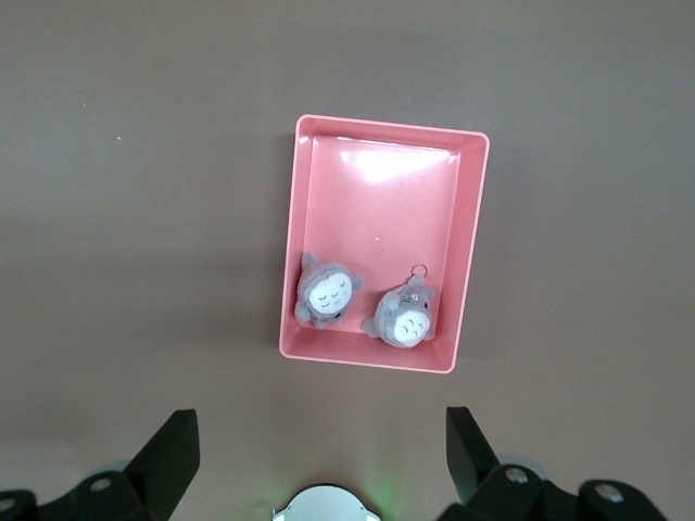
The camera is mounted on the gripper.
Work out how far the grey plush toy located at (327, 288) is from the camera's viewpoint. 59.2 centimetres
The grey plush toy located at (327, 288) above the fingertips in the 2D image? yes
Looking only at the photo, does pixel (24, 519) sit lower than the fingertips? yes
